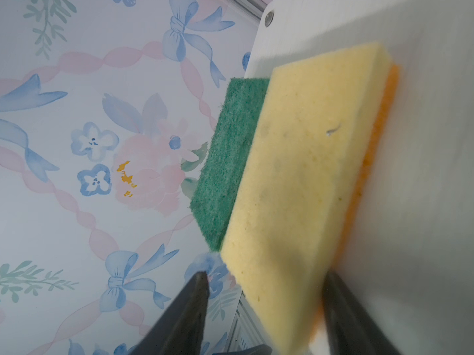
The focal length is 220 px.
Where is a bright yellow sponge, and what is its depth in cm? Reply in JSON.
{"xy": [324, 94], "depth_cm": 9.6}
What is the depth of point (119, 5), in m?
0.432
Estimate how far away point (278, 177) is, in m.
0.110
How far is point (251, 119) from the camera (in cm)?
15.0
